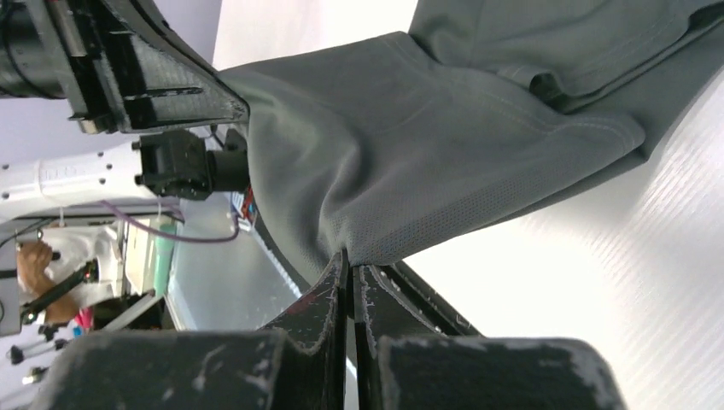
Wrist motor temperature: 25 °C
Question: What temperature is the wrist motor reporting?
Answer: The wrist motor is reporting 25 °C.

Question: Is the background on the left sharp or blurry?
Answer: Slightly blurry

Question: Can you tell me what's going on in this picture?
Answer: Robot grippers are holding up a dark grey piece of fabric over a white surface, with other equipment and part of a person visible in the background at left.

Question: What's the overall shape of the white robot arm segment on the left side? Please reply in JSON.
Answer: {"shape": "cylindrical"}

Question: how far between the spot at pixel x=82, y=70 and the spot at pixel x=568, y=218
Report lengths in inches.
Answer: 12.6 in

